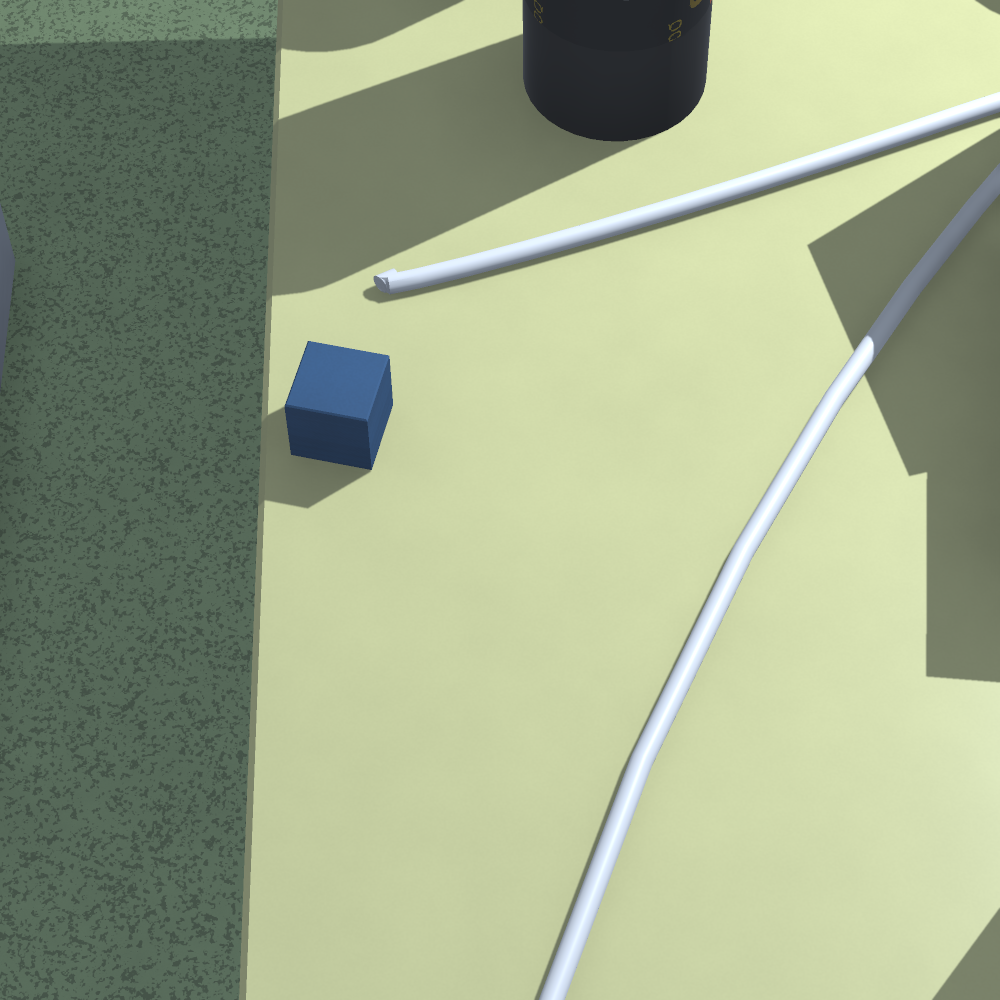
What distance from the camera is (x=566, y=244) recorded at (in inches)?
30.19

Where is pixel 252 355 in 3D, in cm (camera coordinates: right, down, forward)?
(-16.9, -9.9, 169.9)

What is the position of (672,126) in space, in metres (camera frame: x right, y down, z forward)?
(0.055, -0.120, 0.800)

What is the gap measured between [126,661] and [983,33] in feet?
2.868

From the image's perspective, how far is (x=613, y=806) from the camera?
65.4cm

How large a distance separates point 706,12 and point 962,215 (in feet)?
0.333

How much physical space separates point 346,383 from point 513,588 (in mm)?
76

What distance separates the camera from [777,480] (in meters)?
0.713

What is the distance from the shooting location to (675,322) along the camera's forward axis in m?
0.754

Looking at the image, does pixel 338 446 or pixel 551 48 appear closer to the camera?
pixel 338 446

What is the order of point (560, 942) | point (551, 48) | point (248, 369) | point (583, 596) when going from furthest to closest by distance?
point (248, 369)
point (551, 48)
point (583, 596)
point (560, 942)

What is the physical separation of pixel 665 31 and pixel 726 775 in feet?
0.780

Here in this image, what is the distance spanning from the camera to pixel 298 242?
0.774m

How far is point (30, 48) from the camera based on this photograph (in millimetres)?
1870

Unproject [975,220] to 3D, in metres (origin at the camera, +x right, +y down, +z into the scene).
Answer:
(0.147, -0.087, 0.771)

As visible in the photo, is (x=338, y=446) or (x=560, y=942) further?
(x=338, y=446)

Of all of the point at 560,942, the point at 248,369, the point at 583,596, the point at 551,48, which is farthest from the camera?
the point at 248,369

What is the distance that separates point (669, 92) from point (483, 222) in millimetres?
72

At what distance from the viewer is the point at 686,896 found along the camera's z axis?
64.5 centimetres

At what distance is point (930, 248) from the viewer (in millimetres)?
763

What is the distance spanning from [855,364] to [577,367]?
0.082 meters

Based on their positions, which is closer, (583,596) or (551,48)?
(583,596)

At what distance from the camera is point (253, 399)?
167.7cm
